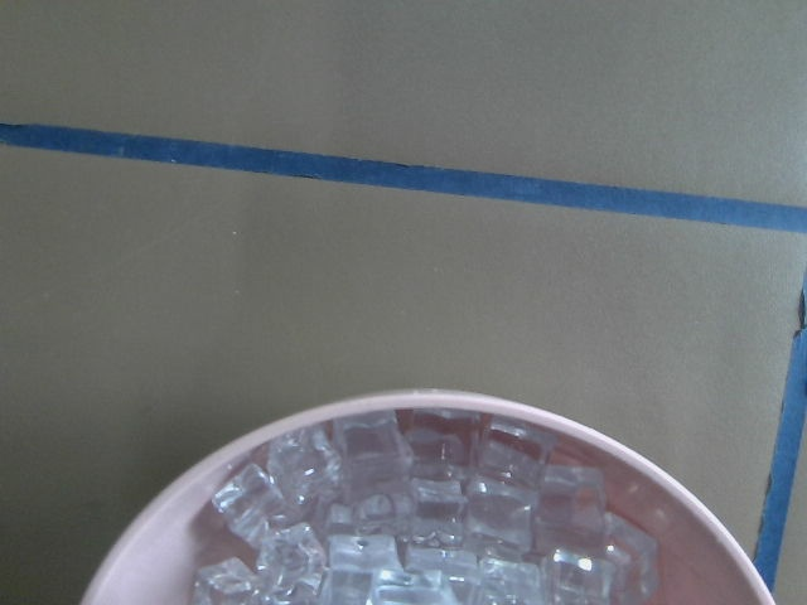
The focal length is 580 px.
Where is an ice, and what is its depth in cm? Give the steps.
Position in the image: (438, 519)
Edge pixels: (438, 482), (438, 545)
Size in the image = 545 - 482 = 63 px
Physical size ~ 2.2 cm
Distance = focal length * physical size / size in the image = 580 * 2.2 / 63 = 20.3 cm
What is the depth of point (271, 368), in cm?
24.8
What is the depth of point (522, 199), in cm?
23.8
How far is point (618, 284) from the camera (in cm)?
24.0
